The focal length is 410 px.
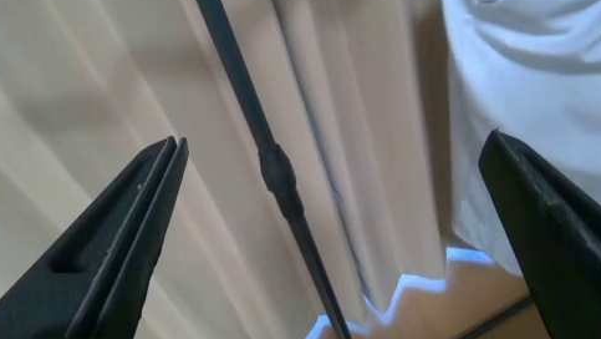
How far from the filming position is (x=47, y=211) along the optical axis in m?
0.668

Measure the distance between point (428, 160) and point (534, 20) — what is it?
1.398 feet

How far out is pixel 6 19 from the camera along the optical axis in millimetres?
490

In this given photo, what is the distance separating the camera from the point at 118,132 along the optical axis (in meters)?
0.639

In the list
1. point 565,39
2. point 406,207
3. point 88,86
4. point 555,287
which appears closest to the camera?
point 555,287

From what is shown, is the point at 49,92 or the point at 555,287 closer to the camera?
the point at 555,287

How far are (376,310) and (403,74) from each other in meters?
0.691

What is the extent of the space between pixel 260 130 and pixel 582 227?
0.312 meters

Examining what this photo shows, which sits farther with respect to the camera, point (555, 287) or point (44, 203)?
point (44, 203)

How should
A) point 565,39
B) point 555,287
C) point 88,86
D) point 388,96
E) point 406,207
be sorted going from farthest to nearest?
point 406,207, point 388,96, point 88,86, point 565,39, point 555,287

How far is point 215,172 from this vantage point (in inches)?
28.07

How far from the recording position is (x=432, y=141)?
842 mm

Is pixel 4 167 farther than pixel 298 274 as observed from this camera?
No

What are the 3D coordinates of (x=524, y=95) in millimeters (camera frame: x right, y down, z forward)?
(291, -97, 529)

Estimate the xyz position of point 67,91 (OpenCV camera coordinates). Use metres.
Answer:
(-0.323, -0.108, 0.567)

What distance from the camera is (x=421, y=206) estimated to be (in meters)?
0.949

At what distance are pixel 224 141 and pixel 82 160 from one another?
0.221 meters

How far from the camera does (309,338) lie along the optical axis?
1130 millimetres

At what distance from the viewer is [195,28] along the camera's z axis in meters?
0.604

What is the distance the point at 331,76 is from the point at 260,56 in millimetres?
124

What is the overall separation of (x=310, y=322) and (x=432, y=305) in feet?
1.100

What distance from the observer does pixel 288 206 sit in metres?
0.455

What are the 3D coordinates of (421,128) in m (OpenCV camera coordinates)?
(0.236, -0.080, 0.799)
